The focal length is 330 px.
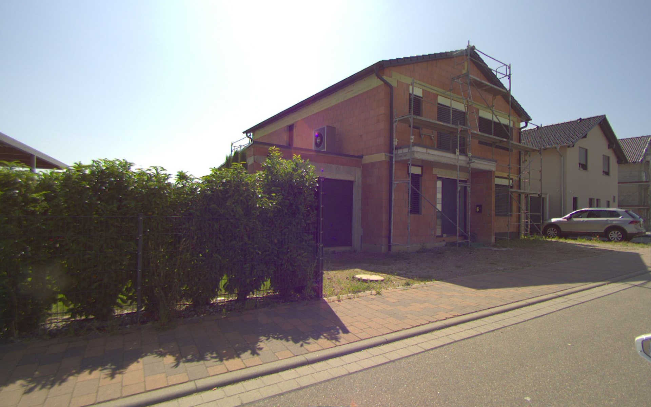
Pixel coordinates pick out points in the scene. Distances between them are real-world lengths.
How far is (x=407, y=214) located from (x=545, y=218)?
11.5m

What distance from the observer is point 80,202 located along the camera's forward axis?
3880 mm

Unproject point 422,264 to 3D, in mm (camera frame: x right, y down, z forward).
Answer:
(2477, 1482, 8770)

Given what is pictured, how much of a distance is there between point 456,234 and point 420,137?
4343mm

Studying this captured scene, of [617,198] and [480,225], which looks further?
[617,198]

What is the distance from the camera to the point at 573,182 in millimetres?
21048

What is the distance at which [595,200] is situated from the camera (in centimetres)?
2355

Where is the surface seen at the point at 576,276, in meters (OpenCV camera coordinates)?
(5.30, 1.45, 7.12)

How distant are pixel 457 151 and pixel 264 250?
370 inches

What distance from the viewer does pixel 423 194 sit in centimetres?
1259

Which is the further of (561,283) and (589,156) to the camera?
(589,156)

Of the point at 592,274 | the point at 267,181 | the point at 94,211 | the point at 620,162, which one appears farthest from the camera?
the point at 620,162

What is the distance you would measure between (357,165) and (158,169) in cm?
828

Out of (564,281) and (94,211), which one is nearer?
(94,211)

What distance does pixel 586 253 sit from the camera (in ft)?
35.3

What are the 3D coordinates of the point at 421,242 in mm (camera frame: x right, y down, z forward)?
(3493, 1314, 12451)

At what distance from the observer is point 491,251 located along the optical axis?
11.2 metres

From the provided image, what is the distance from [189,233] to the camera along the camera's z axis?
4.41 meters

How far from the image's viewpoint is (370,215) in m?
11.6

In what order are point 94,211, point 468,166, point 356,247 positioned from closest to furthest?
1. point 94,211
2. point 356,247
3. point 468,166

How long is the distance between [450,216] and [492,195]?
3368 mm

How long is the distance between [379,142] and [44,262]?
31.1ft

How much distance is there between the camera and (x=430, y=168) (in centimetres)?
1285
